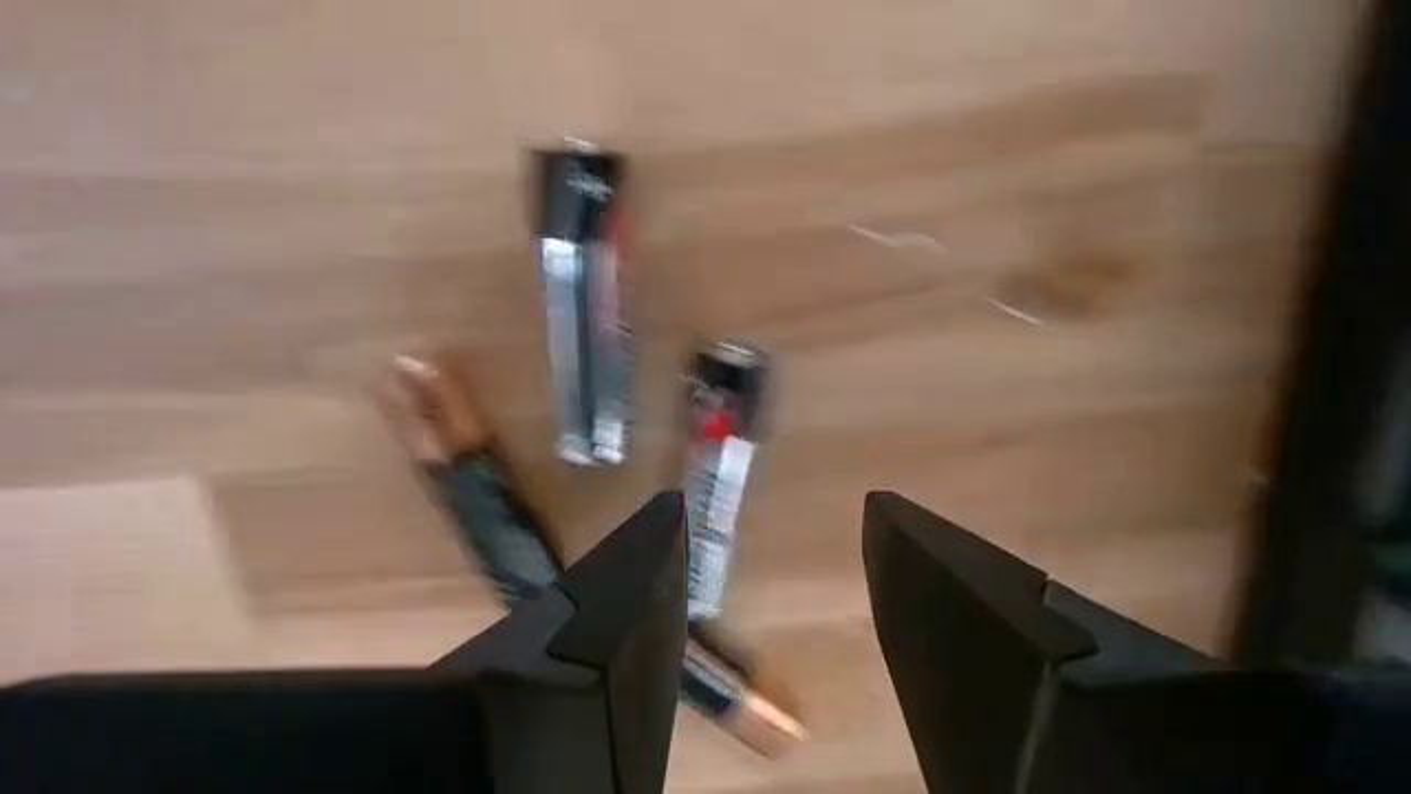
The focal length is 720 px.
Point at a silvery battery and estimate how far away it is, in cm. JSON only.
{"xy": [580, 173], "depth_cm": 11.5}
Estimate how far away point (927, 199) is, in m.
0.120
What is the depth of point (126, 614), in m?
0.138
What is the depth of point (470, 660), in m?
0.058
